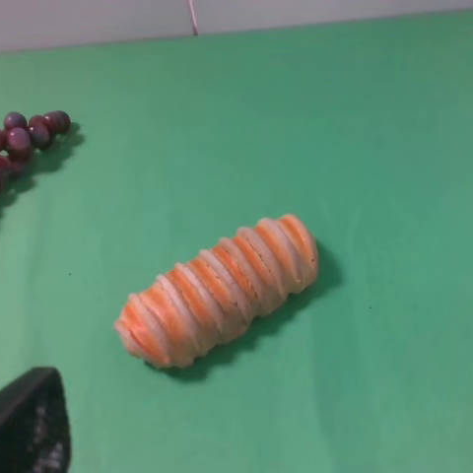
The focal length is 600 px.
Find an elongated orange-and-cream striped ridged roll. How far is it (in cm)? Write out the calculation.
Position in the image: (218, 292)
Endpoints: (125, 347), (313, 240)
Apparent size = √((313 - 125)² + (347 - 240)²) = 216 px
True size ≈ 14.1 cm
Depth = focal length · true size / apparent size = 600 · 14.1 / 216 = 39.2 cm
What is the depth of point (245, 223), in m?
0.478
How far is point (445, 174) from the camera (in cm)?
50.0
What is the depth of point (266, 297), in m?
0.393
